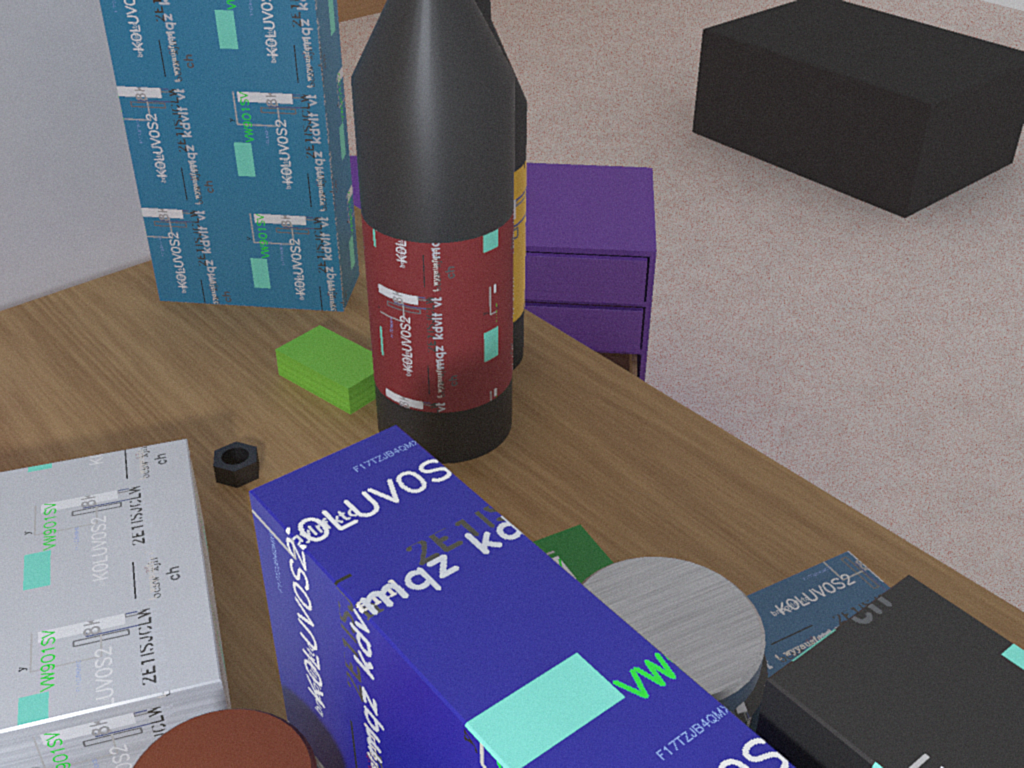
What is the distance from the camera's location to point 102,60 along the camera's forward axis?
36.07 inches

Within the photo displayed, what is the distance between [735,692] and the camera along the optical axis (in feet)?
1.377

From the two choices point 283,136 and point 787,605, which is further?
point 283,136

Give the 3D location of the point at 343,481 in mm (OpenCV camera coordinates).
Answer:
(-59, 34, 393)

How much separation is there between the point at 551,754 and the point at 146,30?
603 millimetres

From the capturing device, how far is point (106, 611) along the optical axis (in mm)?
520

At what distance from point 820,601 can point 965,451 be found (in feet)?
5.657

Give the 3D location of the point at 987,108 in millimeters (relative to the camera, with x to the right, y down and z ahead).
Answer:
(1251, -725, 2976)

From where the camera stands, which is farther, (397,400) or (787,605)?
(397,400)

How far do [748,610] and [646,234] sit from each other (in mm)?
1445

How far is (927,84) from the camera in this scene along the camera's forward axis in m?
2.871

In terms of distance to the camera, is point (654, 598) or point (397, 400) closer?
point (654, 598)

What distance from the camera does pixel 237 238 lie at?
824mm

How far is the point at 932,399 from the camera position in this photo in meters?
2.297

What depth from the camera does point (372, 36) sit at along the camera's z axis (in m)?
0.588

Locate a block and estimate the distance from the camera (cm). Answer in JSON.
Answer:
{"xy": [329, 368], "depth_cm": 75.4}

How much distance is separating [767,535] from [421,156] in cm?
29.1

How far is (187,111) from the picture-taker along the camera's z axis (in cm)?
77.1
